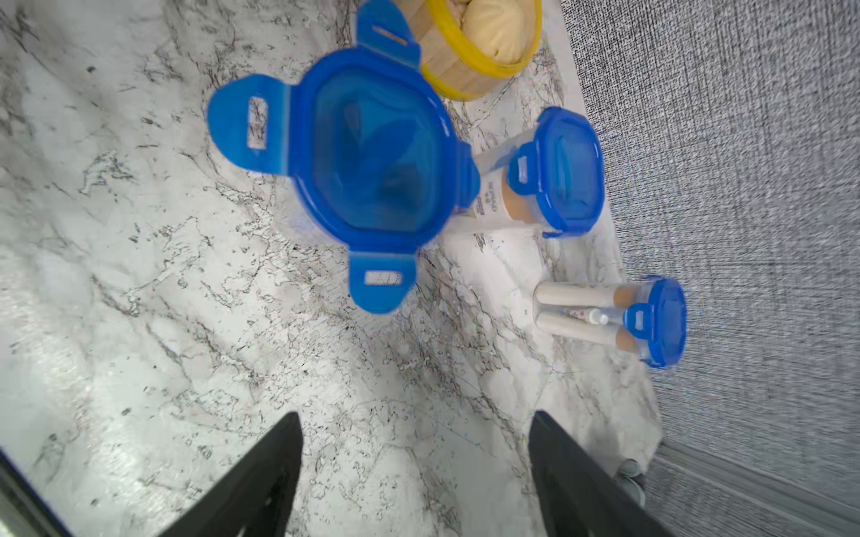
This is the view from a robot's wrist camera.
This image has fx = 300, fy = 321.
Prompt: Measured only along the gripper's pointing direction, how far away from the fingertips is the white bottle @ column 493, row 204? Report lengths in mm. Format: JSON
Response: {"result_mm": 180}

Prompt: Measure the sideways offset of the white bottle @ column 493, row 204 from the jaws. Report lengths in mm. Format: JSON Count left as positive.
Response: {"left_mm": -59}

